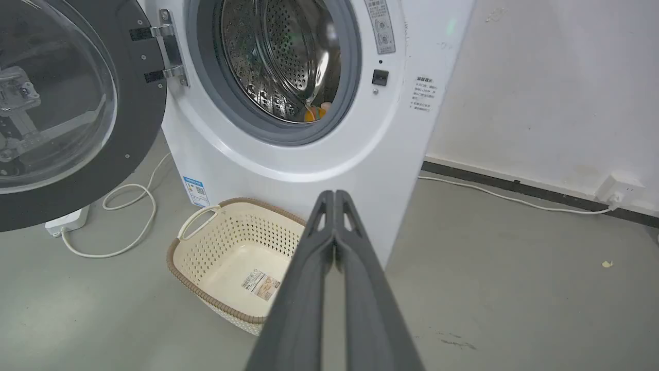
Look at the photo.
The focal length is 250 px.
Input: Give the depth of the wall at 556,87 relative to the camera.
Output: I'd estimate 72.5 cm.
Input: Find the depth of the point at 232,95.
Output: The point at 232,95 sits about 55.9 cm away.
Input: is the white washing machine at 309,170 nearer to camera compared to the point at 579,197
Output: Yes.
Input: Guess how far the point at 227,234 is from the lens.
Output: Estimated at 66.5 cm.
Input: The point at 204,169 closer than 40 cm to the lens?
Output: No.
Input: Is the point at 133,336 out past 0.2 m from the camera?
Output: Yes.
